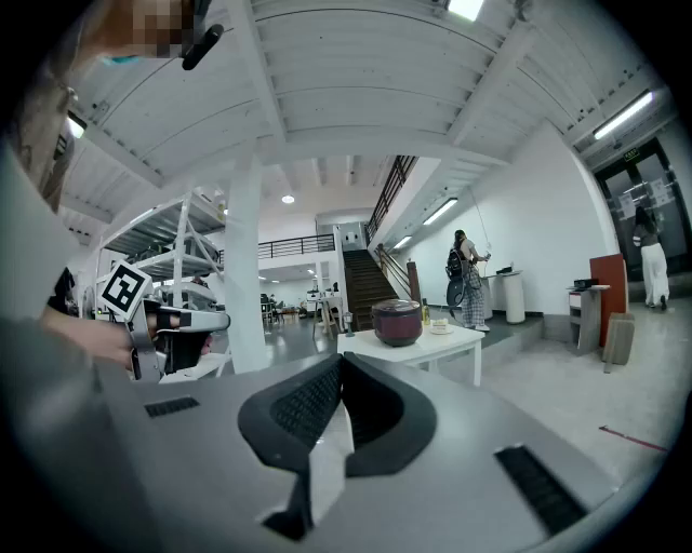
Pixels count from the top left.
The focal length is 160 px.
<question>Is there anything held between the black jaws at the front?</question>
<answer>No, nothing visible</answer>
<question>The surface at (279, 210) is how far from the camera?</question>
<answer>772 cm</answer>
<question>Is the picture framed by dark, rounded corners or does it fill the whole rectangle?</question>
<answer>Dark, rounded corners</answer>
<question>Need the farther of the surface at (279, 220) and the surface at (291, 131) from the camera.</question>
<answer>the surface at (279, 220)</answer>
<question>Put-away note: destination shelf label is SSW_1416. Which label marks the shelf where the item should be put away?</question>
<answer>SSW_1416</answer>
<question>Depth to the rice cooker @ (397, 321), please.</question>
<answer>78 cm</answer>
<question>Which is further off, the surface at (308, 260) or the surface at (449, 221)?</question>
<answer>the surface at (308, 260)</answer>
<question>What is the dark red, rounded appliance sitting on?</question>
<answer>A white table</answer>
